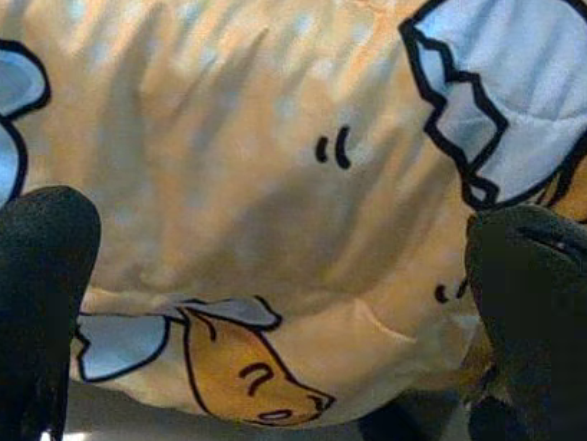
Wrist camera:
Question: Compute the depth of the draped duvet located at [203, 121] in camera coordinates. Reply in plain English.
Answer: Seen from the camera, the draped duvet located at [203, 121] lies at a depth of 0.30 m.

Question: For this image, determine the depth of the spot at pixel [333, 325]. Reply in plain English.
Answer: In this image, the depth of the spot at pixel [333, 325] is roughly 0.43 m.

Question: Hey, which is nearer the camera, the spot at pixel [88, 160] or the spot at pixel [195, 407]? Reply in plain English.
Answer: Of the spot at pixel [88, 160] and the spot at pixel [195, 407], the camera is closer to the spot at pixel [88, 160].

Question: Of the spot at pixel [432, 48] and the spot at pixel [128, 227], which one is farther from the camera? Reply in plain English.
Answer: Looking at the spot at pixel [128, 227] and the spot at pixel [432, 48], the one further back is the spot at pixel [128, 227].

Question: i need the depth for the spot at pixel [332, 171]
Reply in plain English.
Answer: The camera's distance to the spot at pixel [332, 171] comes out to 0.31 m.

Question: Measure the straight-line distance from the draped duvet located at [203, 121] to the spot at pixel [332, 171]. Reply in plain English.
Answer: The distance of the draped duvet located at [203, 121] from the spot at pixel [332, 171] is about 0.07 m.

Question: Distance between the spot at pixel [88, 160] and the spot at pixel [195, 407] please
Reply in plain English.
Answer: Measured in 3D, the distance from the spot at pixel [88, 160] to the spot at pixel [195, 407] is 0.29 m.

